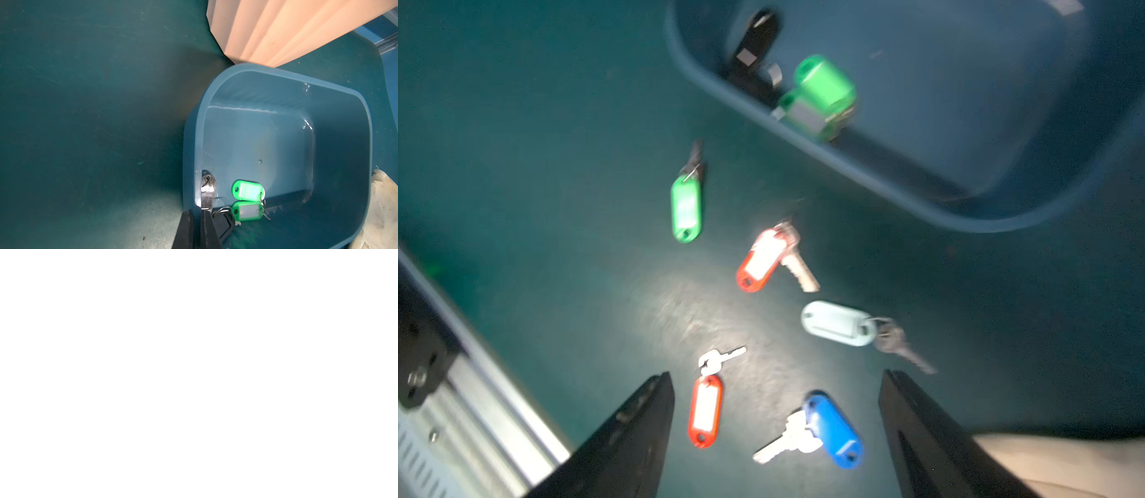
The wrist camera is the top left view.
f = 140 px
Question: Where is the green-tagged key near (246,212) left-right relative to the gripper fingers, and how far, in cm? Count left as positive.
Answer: -6.2

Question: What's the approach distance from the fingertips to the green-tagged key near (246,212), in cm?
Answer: 5.0

